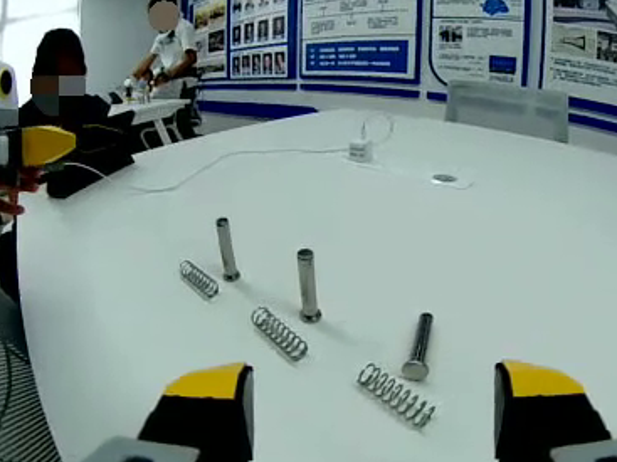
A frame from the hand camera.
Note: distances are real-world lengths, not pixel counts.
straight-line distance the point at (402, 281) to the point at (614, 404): 20.7 cm
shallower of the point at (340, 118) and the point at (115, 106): the point at (340, 118)
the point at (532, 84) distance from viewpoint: 165.9 cm
